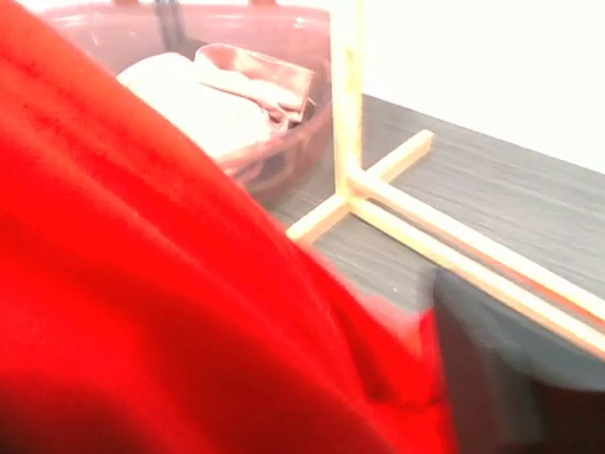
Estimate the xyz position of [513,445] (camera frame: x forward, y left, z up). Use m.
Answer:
(0.075, -0.032, -0.033)

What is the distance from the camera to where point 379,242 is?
0.47 metres

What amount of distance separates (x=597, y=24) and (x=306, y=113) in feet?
1.00

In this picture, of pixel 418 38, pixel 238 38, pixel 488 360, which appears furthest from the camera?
pixel 238 38

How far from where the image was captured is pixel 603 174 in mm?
529

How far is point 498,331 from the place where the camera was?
0.309 feet

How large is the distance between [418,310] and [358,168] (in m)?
0.14

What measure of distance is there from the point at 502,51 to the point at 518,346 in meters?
0.52

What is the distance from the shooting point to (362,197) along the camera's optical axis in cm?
48.7

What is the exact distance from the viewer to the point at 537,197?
0.51 metres

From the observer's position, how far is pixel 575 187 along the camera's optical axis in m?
0.52

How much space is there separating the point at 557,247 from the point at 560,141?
0.15 metres

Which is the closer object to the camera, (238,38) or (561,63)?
(561,63)

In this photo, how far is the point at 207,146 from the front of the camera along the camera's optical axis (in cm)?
49.0

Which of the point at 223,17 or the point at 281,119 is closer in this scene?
the point at 281,119

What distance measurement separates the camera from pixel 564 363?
77 mm

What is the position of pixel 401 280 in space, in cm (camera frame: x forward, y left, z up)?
(44.1, -8.7, -4.7)
